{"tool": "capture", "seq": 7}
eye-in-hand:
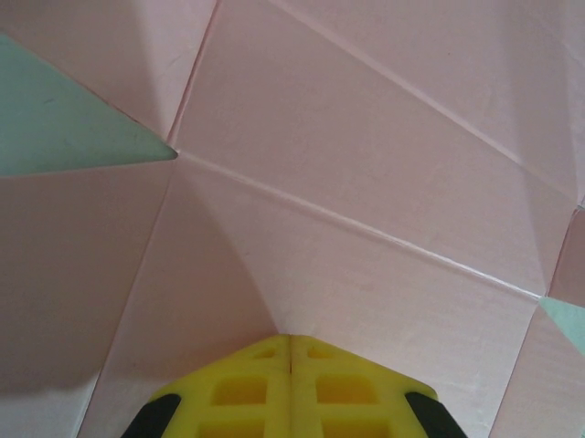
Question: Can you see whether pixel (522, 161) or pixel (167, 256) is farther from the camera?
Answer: pixel (522, 161)

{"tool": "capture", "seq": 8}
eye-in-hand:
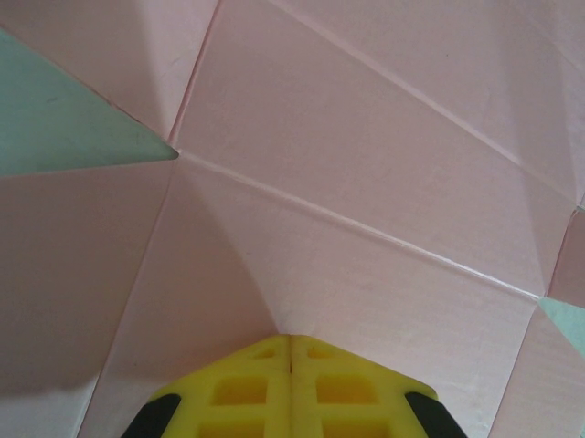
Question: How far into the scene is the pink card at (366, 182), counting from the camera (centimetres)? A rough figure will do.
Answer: about 10 cm

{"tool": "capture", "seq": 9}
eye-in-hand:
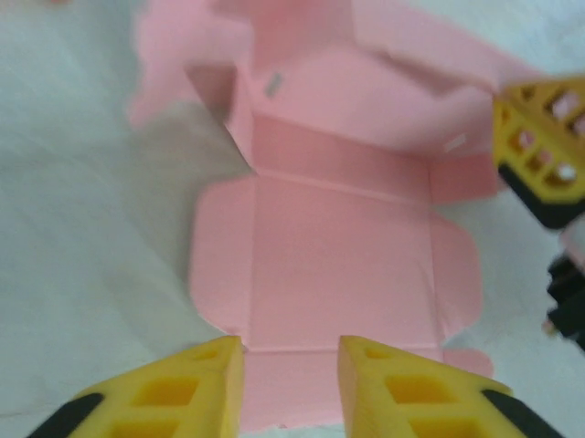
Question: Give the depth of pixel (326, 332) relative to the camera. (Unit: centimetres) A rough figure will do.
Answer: about 21 cm

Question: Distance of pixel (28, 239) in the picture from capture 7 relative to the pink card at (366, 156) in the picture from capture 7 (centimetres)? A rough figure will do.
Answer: about 8 cm

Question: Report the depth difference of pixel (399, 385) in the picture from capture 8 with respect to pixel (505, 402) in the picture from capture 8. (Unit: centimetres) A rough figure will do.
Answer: about -7 cm

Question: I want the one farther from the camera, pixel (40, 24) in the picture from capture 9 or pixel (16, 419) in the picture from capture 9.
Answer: pixel (40, 24) in the picture from capture 9

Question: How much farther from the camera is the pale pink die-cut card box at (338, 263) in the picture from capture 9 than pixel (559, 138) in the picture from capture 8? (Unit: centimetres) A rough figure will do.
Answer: 10 cm

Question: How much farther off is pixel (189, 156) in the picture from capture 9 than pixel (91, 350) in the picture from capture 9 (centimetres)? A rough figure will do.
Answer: about 4 cm

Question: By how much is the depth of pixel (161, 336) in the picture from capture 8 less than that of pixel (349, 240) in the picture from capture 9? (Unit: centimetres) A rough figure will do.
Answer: 15 cm

